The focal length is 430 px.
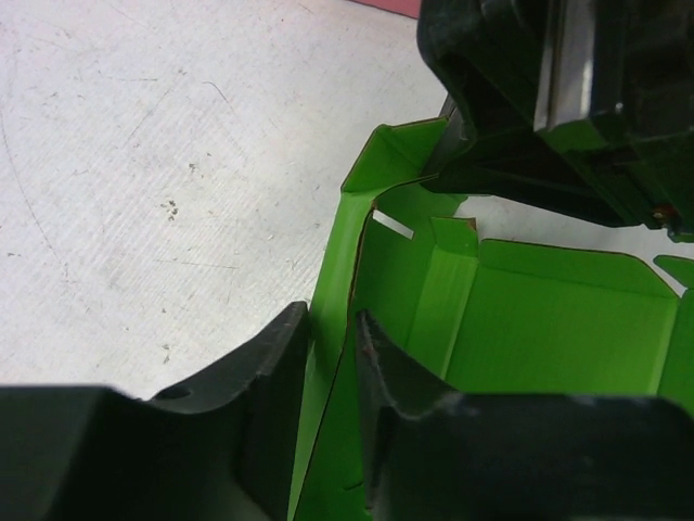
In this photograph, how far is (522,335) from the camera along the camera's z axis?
0.637 feet

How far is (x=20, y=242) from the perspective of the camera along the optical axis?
245mm

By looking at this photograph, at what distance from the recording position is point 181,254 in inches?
9.14

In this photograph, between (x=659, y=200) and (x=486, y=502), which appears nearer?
(x=486, y=502)

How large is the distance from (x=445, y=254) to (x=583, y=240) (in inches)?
2.70

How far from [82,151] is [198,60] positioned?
0.086 metres

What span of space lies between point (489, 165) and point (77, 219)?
0.228 m

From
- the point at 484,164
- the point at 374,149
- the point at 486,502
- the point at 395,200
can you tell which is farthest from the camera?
the point at 395,200

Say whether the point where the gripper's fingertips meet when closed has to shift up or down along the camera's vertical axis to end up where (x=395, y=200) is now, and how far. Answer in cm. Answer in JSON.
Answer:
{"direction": "up", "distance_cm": 4.4}

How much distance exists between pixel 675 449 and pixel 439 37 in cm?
6.1

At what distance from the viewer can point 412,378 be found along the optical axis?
0.273 feet

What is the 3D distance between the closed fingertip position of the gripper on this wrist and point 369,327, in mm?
34

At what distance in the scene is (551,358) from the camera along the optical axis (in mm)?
189

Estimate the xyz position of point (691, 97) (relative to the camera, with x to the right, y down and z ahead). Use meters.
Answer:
(0.045, -0.022, 0.055)

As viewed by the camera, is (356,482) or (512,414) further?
(356,482)

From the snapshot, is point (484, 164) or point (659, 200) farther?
point (484, 164)

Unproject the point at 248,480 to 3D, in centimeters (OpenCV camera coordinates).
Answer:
(-1.5, 3.3, 6.5)

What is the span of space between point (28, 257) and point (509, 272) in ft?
0.865

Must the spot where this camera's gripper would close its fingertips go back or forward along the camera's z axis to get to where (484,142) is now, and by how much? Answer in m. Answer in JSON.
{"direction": "back", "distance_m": 0.044}

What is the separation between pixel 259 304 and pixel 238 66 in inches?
5.30

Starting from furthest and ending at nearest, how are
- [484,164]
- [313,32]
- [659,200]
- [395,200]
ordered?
[313,32] → [395,200] → [484,164] → [659,200]

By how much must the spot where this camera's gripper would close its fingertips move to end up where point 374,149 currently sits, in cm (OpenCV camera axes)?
(1.6, -5.9, 0.4)

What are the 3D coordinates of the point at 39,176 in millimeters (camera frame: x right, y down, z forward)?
(-180, -52, 248)

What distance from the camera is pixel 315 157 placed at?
22.8cm

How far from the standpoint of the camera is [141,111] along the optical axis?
244 mm

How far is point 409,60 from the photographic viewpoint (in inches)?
8.96

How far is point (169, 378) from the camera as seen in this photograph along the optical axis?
226 millimetres
